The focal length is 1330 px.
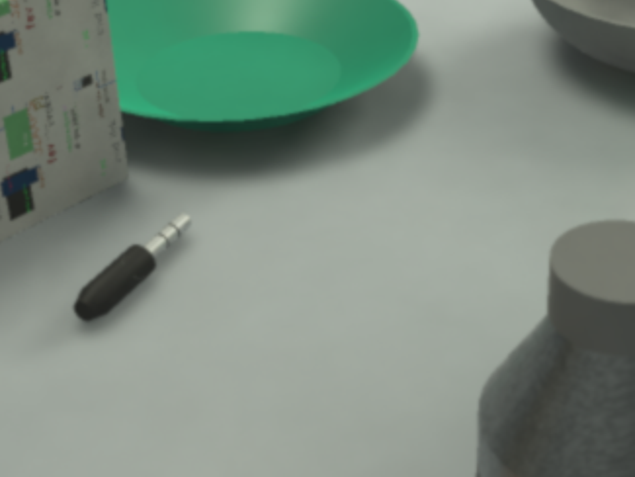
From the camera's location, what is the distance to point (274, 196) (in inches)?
21.62

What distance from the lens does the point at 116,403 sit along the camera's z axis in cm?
44.5

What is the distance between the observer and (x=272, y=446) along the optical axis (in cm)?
42.3

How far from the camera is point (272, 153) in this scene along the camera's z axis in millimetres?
579

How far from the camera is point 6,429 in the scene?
0.437 meters

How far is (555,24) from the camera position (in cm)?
61.3

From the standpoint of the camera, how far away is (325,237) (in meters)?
0.522

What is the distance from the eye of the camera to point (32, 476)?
0.419m
